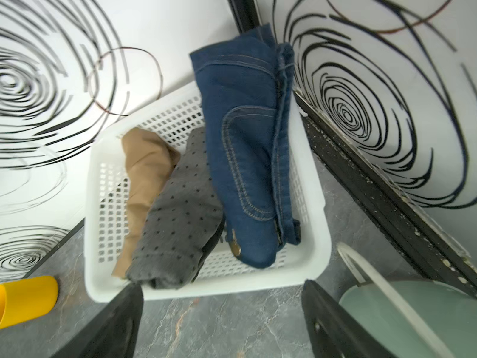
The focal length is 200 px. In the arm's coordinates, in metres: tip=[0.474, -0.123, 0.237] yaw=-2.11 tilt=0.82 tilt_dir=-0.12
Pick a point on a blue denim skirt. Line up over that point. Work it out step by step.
Blue denim skirt: at (244, 139)
Where the gripper would land: (275, 262)
Gap right in the picture ≈ -0.018 m
Gap up in the picture ≈ 0.122 m
Picture right, in the arm's axes = (cos(yaw), sin(yaw)) = (cos(-2.11), sin(-2.11)) = (-0.513, -0.858)
Picture up, in the arm's axes = (-sin(yaw), cos(yaw)) = (0.858, -0.513)
Move = gap right * picture right + gap up * picture up = -0.018 * (-0.513, -0.858) + 0.122 * (0.858, -0.513) = (0.114, -0.047) m
New position = tip + move = (0.474, -0.123) + (0.114, -0.047) = (0.588, -0.170) m
Length of the move = sqrt(0.114^2 + (-0.047)^2) = 0.123 m
Lined up to begin with (within 0.02 m)? 0.123 >= 0.02, so no
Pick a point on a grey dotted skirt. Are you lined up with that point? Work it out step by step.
Grey dotted skirt: at (182, 217)
Where the gripper would land: (275, 262)
Gap right in the picture ≈ -0.111 m
Gap up in the picture ≈ 0.048 m
Picture right, in the arm's axes = (cos(yaw), sin(yaw)) = (cos(-2.11), sin(-2.11)) = (-0.513, -0.858)
Picture up, in the arm's axes = (-sin(yaw), cos(yaw)) = (0.858, -0.513)
Move = gap right * picture right + gap up * picture up = -0.111 * (-0.513, -0.858) + 0.048 * (0.858, -0.513) = (0.098, 0.071) m
New position = tip + move = (0.474, -0.123) + (0.098, 0.071) = (0.572, -0.052) m
Length of the move = sqrt(0.098^2 + 0.071^2) = 0.121 m
Lined up (within 0.02 m)? 0.121 >= 0.02, so no
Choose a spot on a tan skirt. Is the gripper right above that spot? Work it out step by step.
Tan skirt: at (147, 173)
Where the gripper would land: (275, 262)
Gap right in the picture ≈ -0.209 m
Gap up in the picture ≈ 0.122 m
Picture right, in the arm's axes = (cos(yaw), sin(yaw)) = (cos(-2.11), sin(-2.11)) = (-0.513, -0.858)
Picture up, in the arm's axes = (-sin(yaw), cos(yaw)) = (0.858, -0.513)
Move = gap right * picture right + gap up * picture up = -0.209 * (-0.513, -0.858) + 0.122 * (0.858, -0.513) = (0.212, 0.117) m
New position = tip + move = (0.474, -0.123) + (0.212, 0.117) = (0.686, -0.006) m
Length of the move = sqrt(0.212^2 + 0.117^2) = 0.242 m
Lined up (within 0.02 m)? 0.242 >= 0.02, so no
